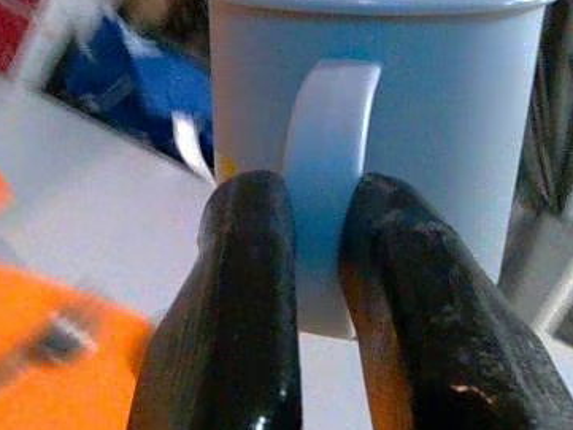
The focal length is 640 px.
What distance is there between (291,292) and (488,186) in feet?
0.259

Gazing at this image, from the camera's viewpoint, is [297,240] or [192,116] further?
[192,116]

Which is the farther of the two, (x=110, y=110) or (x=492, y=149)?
(x=110, y=110)

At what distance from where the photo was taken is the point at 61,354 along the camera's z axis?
0.983 ft

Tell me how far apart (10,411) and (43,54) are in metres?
0.735

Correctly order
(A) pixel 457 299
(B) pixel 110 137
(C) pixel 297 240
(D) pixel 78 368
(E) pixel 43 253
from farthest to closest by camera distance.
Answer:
1. (B) pixel 110 137
2. (E) pixel 43 253
3. (D) pixel 78 368
4. (C) pixel 297 240
5. (A) pixel 457 299

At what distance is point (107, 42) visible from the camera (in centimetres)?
90.1

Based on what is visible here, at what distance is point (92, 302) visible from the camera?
35.4cm

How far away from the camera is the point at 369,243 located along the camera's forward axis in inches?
3.25

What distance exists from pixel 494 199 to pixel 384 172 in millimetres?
33

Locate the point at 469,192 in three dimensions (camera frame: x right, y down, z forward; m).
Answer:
(0.037, -0.005, 0.132)

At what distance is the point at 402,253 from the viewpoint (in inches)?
2.93

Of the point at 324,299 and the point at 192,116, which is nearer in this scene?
the point at 324,299

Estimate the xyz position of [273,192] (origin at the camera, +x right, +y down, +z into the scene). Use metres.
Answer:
(-0.002, -0.003, 0.091)

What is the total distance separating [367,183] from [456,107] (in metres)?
0.032

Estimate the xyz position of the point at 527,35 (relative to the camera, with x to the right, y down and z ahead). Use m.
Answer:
(0.046, -0.034, 0.121)

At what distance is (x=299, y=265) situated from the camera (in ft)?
0.330

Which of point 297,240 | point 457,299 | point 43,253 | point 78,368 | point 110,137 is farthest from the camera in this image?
point 110,137

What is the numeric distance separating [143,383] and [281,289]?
0.66 inches

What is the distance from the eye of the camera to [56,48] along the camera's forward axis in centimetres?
90.5

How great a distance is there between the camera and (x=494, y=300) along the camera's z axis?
0.223 feet

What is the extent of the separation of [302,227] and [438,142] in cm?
3.8

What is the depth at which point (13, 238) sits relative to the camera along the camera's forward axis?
0.414 meters
